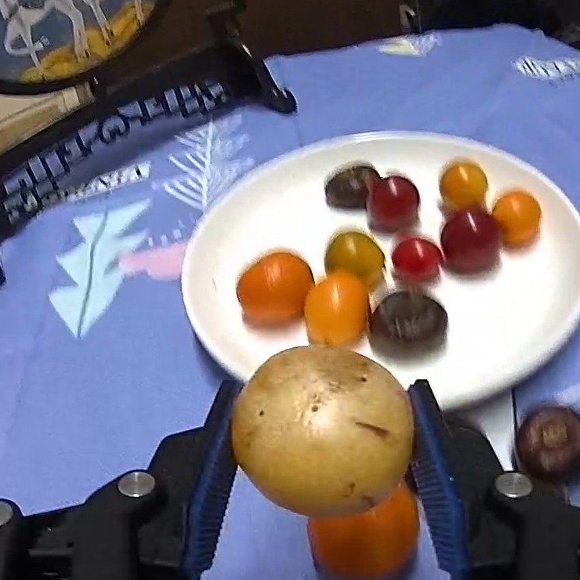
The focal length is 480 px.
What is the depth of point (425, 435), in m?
0.098
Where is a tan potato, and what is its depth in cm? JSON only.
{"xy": [323, 430], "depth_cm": 9.3}
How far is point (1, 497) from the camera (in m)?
0.222
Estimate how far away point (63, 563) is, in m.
0.062
